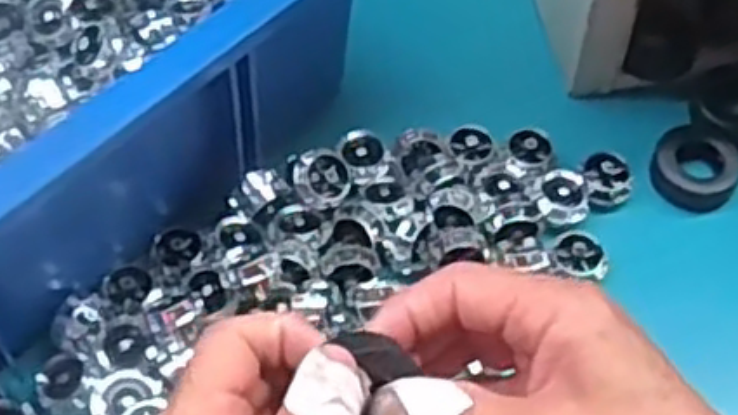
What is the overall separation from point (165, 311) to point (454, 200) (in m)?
0.128

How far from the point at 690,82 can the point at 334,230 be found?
0.189 meters

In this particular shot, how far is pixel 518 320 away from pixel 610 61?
0.193m

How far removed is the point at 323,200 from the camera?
18.13 inches

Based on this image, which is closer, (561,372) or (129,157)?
(561,372)

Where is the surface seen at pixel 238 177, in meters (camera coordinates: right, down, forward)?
(-0.054, -0.012, 0.451)

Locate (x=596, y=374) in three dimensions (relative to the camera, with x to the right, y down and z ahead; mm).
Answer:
(69, 50, 326)

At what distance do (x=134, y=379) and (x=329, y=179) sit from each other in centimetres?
11.7

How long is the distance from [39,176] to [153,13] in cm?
15.9

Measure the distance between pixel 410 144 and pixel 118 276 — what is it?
0.137 metres

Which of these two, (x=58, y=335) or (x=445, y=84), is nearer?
(x=58, y=335)

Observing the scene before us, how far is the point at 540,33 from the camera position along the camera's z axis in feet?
1.730

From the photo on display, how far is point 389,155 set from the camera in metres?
0.476

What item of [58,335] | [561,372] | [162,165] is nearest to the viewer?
[561,372]

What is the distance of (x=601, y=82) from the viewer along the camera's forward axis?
1.659ft

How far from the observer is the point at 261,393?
14.03 inches

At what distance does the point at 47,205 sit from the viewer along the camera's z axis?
43.5cm

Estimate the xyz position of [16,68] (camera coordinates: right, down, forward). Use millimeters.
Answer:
(-153, -60, 476)

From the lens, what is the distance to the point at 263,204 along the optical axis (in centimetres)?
45.6

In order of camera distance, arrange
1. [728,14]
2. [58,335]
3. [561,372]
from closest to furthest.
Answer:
1. [561,372]
2. [58,335]
3. [728,14]

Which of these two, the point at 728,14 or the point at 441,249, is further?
the point at 728,14

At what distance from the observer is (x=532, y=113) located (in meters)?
0.512

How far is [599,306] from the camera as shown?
335mm
